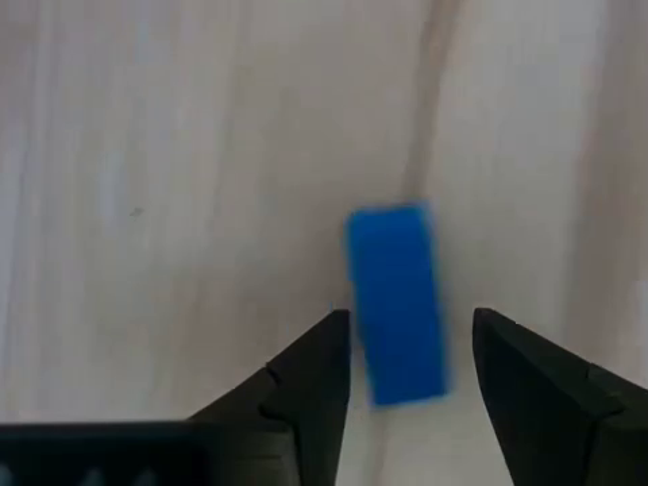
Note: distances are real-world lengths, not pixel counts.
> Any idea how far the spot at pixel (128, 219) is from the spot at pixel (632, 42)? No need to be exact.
roughly 6 inches
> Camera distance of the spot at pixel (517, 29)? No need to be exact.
roughly 4 inches
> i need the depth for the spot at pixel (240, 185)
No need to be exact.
roughly 5 inches
